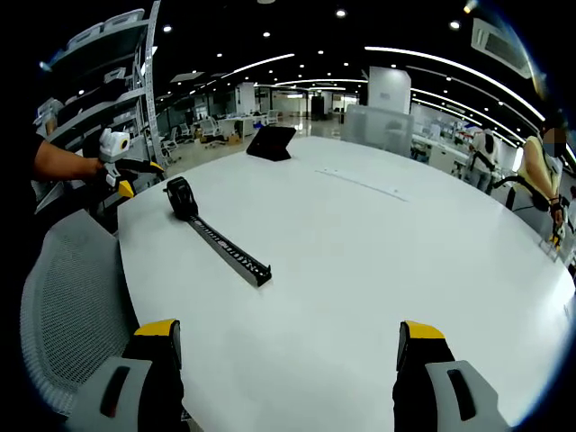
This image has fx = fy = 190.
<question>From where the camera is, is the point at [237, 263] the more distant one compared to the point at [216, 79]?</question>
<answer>no</answer>
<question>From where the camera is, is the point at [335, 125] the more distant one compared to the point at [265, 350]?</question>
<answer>yes</answer>
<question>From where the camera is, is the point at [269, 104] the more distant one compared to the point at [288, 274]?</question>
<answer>yes</answer>
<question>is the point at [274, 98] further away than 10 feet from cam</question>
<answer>yes</answer>
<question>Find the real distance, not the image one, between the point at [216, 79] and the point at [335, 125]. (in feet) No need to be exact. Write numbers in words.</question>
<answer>fourteen feet</answer>
